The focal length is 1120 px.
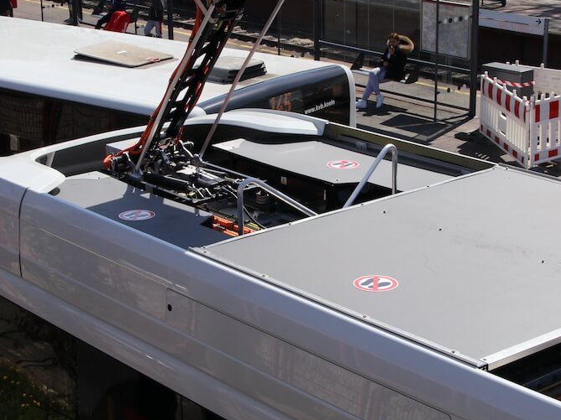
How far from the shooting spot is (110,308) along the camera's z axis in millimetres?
4616

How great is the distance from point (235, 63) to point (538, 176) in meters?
5.42

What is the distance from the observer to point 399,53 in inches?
701

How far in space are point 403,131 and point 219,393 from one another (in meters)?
13.0

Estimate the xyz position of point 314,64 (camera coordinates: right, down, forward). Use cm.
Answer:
(31, -135, 1029)

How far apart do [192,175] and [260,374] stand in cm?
192

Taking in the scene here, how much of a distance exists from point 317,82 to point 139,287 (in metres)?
5.87

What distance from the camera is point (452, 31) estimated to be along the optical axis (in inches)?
702

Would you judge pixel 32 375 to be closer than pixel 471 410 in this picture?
No

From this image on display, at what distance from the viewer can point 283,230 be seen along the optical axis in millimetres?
4428

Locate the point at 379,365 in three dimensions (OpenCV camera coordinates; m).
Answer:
(0.30, 0.47, 3.48)

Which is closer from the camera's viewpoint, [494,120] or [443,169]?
[443,169]

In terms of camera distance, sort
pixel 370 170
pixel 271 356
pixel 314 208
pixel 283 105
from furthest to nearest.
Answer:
pixel 283 105
pixel 314 208
pixel 370 170
pixel 271 356

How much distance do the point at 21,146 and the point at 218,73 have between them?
1.86m

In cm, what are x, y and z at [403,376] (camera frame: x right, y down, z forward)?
(37, 50, 341)

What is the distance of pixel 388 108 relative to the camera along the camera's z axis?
18.2m

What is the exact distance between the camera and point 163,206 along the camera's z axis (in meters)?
5.21

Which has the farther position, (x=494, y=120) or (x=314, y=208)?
(x=494, y=120)

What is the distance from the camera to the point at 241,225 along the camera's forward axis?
4812mm

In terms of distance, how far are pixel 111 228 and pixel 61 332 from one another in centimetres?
63

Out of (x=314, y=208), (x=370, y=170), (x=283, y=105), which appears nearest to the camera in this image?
(x=370, y=170)

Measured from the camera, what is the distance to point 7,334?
5358 mm

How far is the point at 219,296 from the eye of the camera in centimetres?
403
